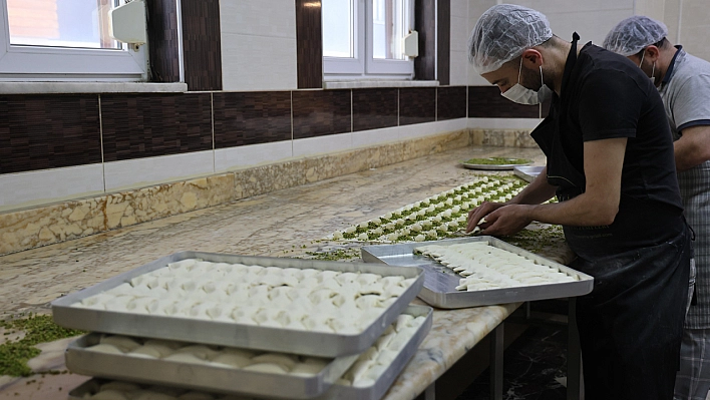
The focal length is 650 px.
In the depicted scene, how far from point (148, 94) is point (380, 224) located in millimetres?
868

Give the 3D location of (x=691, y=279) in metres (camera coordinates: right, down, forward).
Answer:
(1.01, 0.24, 1.96)

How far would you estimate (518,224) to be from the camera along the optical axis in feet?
5.88

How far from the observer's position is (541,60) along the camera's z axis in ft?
5.47

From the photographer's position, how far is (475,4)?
14.5ft

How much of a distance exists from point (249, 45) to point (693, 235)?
172 centimetres

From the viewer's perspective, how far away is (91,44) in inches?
84.1

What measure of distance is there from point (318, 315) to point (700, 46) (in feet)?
14.6

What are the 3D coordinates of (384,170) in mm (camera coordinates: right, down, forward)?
(153, -150, 3363)

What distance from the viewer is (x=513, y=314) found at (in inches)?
111

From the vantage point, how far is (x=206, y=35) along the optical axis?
2342 mm

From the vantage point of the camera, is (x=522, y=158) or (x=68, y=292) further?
(x=522, y=158)

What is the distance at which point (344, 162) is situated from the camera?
3.17 meters

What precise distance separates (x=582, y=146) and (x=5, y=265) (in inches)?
57.8

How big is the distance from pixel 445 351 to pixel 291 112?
1.91m

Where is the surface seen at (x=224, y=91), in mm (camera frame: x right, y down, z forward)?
(-491, -407, 2447)

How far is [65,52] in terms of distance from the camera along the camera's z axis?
6.57ft

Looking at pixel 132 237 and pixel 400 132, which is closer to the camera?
pixel 132 237

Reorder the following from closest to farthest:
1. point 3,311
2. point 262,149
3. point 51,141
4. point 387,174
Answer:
point 3,311 → point 51,141 → point 262,149 → point 387,174

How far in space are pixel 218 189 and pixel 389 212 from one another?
2.12ft

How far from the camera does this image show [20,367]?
100 centimetres

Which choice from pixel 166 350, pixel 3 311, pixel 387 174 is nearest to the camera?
pixel 166 350

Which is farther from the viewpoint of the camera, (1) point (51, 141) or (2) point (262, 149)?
(2) point (262, 149)
